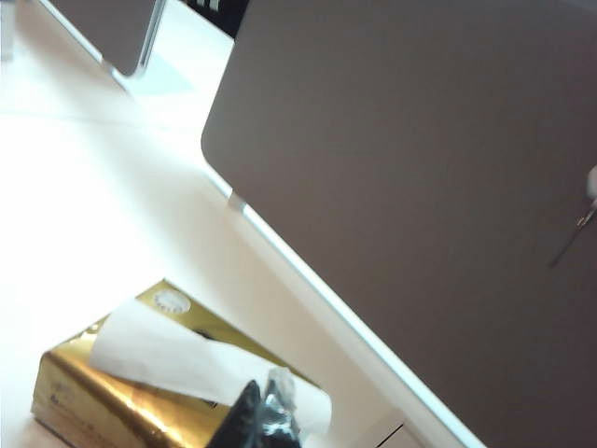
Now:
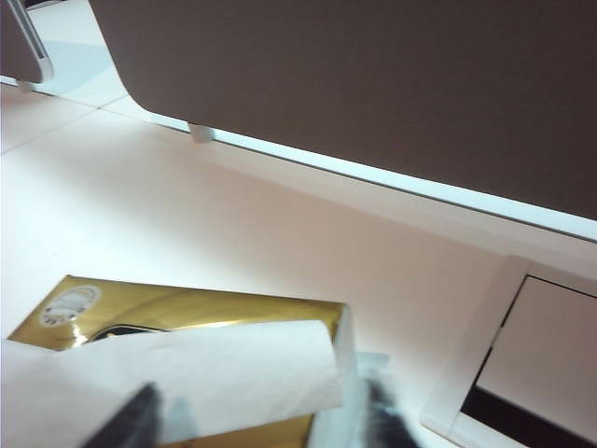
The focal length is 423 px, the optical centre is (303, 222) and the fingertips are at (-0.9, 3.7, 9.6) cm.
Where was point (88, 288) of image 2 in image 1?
[182, 297]
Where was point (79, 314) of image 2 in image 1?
[179, 311]
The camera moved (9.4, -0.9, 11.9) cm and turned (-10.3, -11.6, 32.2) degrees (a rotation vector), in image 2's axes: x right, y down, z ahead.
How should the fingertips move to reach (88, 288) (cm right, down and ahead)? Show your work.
Match in image 1: (182, 297)
Lens distortion: small
Without the rotation = (182, 297) rotated by (10.3, 11.6, -32.2) degrees = (303, 250)
Parallax in x = 303 − 88 = 215 px
Pixels from centre = 303 − 303 = 0 px
Depth = (focal length × move right − pixels from centre × move ahead) / parallax = (423 × 9.4 − 0 × 11.9) / 215 = (3976.2 − 0) / 215 = 3976.2 / 215 = 18.5 cm
Right of the camera = (x − centre x) × depth / focal length = (88 − 303) × 18.5 / 423 = -9.4 cm
Down from the camera = (y − centre y) × depth / focal length = (288 − 222) × 18.5 / 423 = 2.9 cm
Offset = (right, down, depth) − fingertips = (-9.4, 2.9, 18.5) − (-0.9, 3.7, 9.6) = (-8.5, -0.8, 8.9) cm
Between the fingers? no
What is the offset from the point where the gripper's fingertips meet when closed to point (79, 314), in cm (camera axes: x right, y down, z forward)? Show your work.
Match in image 1: (179, 311)
Lens distortion: small
Without the rotation = (179, 311) rotated by (10.3, 11.6, -32.2) degrees = (308, 262)
Parallax in x = 308 − 79 = 229 px
Pixels from centre = 308 − 303 = 5 px
Depth = (focal length × move right − pixels from centre × move ahead) / parallax = (423 × 9.4 − 5 × 11.9) / 229 = (3976.2 − 59.5) / 229 = 3916.7 / 229 = 17.1 cm
Right of the camera = (x − centre x) × depth / focal length = (79 − 303) × 17.1 / 423 = -9.1 cm
Down from the camera = (y − centre y) × depth / focal length = (314 − 222) × 17.1 / 423 = 3.7 cm
Offset = (right, down, depth) − fingertips = (-9.1, 3.7, 17.1) − (-0.9, 3.7, 9.6) = (-8.2, 0.0, 7.5) cm
Between the fingers? no
